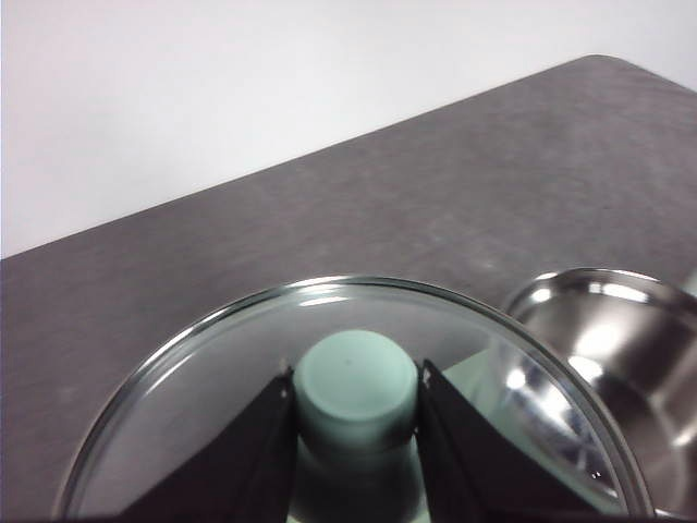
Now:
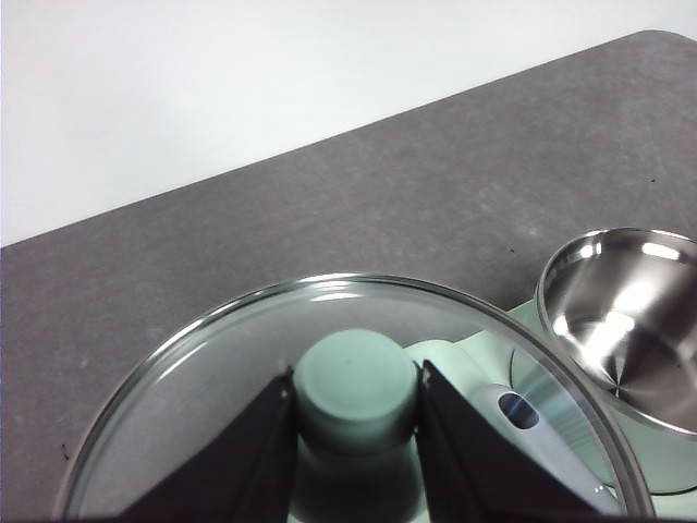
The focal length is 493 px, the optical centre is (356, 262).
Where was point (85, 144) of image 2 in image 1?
out of view
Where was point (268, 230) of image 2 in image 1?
[202, 270]
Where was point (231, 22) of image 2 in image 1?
[154, 43]
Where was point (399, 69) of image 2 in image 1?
[344, 94]
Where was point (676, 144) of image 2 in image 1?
[627, 169]
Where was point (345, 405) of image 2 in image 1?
moved
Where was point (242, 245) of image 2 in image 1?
[171, 288]
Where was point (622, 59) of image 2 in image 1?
[569, 84]
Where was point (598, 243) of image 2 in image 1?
[558, 285]
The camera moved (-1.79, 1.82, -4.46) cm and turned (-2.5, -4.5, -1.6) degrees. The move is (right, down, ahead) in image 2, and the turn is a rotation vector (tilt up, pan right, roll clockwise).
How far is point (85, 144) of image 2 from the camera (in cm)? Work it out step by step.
Same point in image 1: out of view, so can't triangulate
Depth ~ 52.3 cm
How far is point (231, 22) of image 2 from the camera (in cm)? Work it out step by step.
Same point in image 1: (154, 43)
Lens distortion: small
Without the rotation = (154, 43) rotated by (2.5, 4.5, 1.6) degrees = (201, 18)
Parallax in x = 201 - 231 = -30 px
Pixels from centre = 201 - 356 = -155 px
Depth = (focal length * move right - pixels from centre * move ahead) / parallax = (493 * (-1.79) - (-155) * (-4.46)) / (-30) = (-882.47 - 691.3) / (-30) = -1573.77 / (-30) = 52.5 cm
